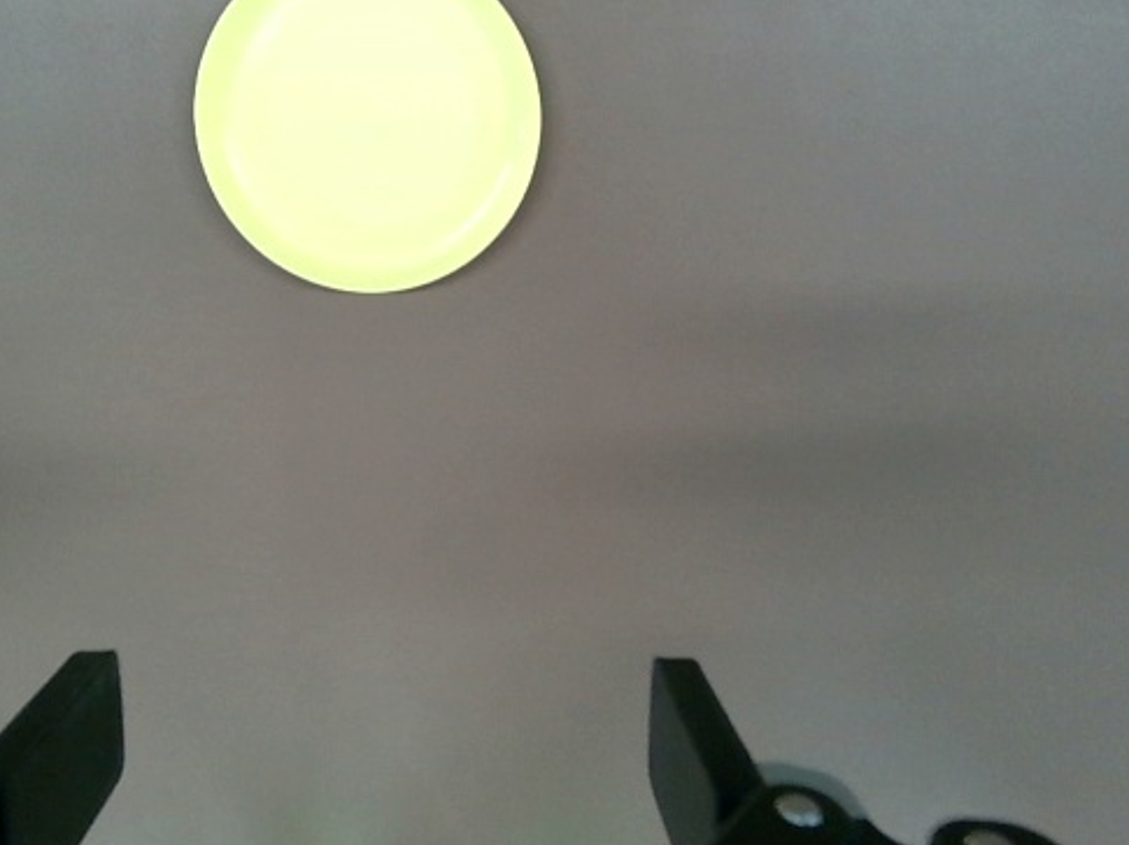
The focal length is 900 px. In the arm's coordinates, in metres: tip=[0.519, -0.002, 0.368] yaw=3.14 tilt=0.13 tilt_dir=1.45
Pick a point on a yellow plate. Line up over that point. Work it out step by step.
Yellow plate: pixel (368, 115)
Going straight down, the gripper lands at: (438, 303)
Error right in the image: about -0.036 m
Error up in the image: about 0.106 m
Image right, in the arm's axes = (cos(yaw), sin(yaw)) = (cos(3.14), sin(3.14)) = (-1.000, 0.002)
Image up, in the arm's axes = (-sin(yaw), cos(yaw)) = (-0.002, -1.000)
Move = error right * image right + error up * image up = -0.036 * (-1.000, 0.002) + 0.106 * (-0.002, -1.000) = (0.036, -0.106) m
Target = tip + move = (0.519, -0.002) + (0.036, -0.106) = (0.555, -0.108) m
Length of the move = sqrt(0.036^2 + (-0.106)^2) = 0.112 m
Lined up already (within 0.02 m)? 0.112 >= 0.02, so no
